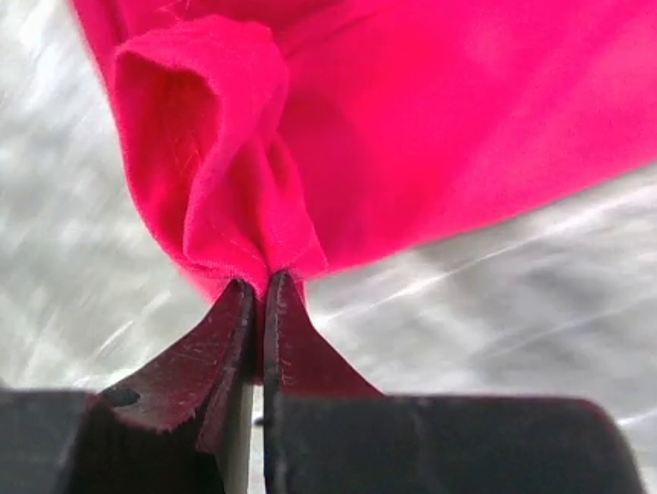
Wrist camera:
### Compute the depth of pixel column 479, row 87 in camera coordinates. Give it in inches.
8.4

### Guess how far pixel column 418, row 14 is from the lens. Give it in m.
0.212

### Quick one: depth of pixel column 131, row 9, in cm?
22.9

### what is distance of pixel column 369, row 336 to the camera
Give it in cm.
24.6

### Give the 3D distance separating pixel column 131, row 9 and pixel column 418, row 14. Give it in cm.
11.2

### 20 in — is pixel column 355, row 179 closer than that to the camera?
Yep.

